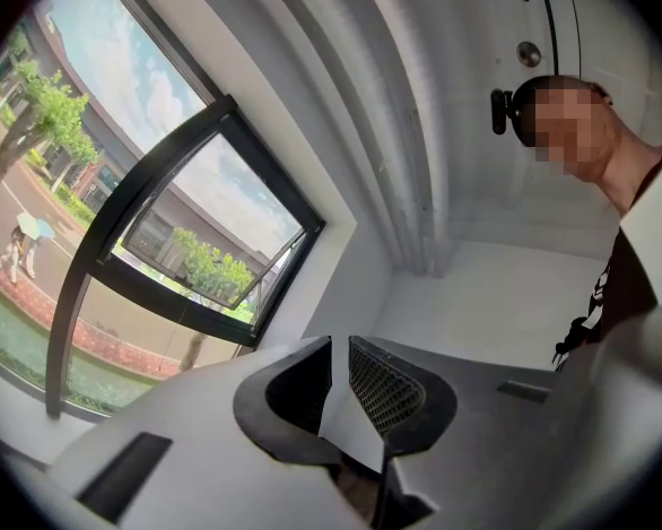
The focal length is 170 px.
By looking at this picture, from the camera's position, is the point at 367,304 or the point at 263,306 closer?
the point at 263,306

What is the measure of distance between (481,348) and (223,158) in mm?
2111

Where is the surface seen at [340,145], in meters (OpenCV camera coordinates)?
(0.045, -0.617, 0.763)

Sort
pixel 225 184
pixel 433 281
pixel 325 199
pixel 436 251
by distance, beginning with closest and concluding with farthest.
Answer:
pixel 225 184, pixel 325 199, pixel 436 251, pixel 433 281

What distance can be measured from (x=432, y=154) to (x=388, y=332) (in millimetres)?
1449

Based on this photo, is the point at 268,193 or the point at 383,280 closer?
the point at 268,193

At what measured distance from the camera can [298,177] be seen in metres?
0.848

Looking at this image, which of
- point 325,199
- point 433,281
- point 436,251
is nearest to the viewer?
point 325,199

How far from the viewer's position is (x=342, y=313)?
3.435 feet

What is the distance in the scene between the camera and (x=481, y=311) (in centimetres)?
114.4

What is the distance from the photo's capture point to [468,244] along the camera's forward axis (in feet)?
4.873

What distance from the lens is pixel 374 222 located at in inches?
46.95

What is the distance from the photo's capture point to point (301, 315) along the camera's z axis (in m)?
0.855

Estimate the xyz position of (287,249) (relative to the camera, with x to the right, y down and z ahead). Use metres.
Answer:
(-0.293, -0.105, 1.129)

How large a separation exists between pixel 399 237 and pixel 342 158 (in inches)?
30.73

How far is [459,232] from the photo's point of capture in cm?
162.0

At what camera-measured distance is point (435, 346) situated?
1.227 m

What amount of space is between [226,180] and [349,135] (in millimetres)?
652

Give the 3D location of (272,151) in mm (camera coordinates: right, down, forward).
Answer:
(-300, -567, 741)

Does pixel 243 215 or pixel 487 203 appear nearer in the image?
pixel 243 215

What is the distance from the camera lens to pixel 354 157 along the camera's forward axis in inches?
32.65

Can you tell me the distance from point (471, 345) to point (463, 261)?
80.1 centimetres

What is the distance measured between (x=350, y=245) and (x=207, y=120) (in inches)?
37.09
